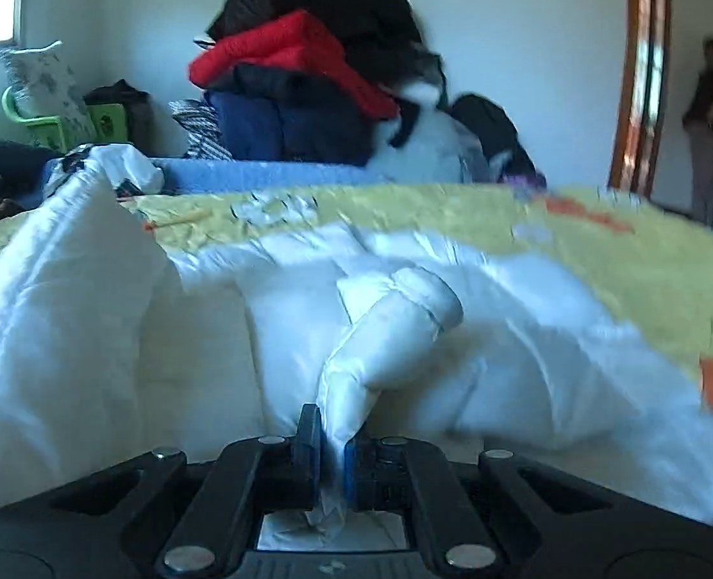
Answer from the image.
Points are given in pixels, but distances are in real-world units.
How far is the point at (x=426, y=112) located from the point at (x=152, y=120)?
Around 1.42 m.
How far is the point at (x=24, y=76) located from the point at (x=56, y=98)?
Around 0.18 m.
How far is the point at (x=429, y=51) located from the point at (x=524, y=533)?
Around 1.91 m.
